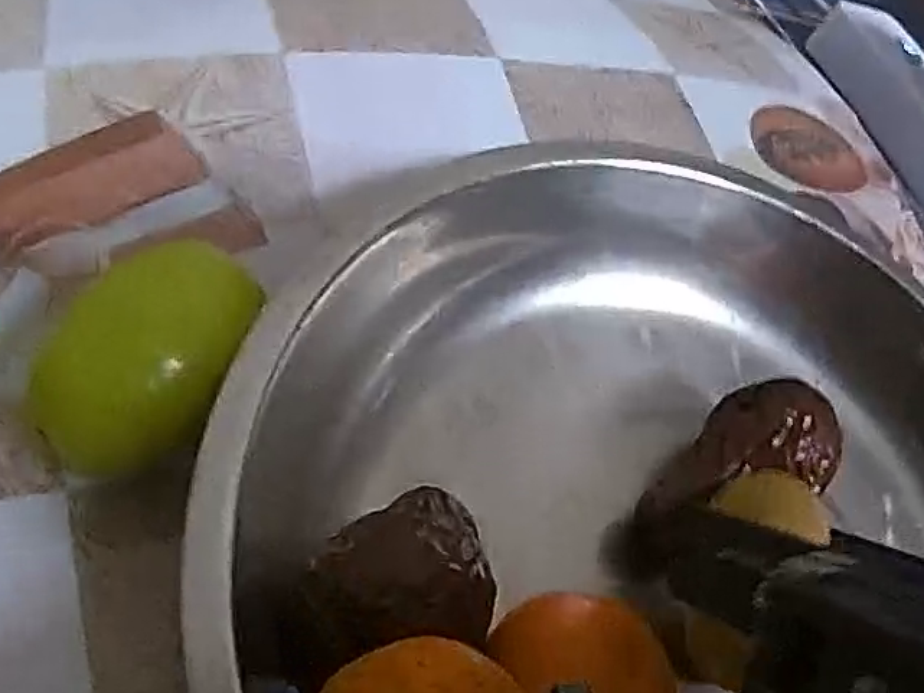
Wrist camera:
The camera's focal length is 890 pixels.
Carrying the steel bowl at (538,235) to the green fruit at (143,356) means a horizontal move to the left in the frame.
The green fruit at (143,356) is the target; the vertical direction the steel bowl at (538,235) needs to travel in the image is down.
